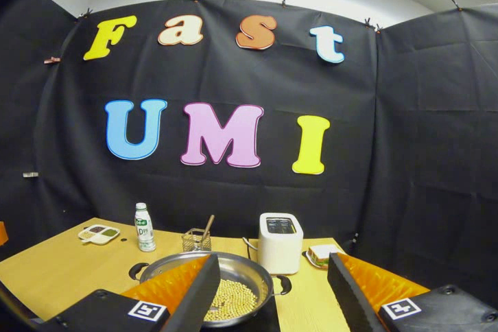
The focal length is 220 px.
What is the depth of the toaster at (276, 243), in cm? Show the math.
Physical size ≈ 12.4 cm
Endpoints: (259, 243), (303, 245)
Apparent size = √((303 − 259)² + (245 − 243)²) = 44 px
Distance from the camera = focal length × physical size / apparent size = 220 × 12.4 / 44 = 62.0 cm
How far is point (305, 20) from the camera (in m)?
1.055
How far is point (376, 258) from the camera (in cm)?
97.1
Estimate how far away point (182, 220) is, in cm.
96.2
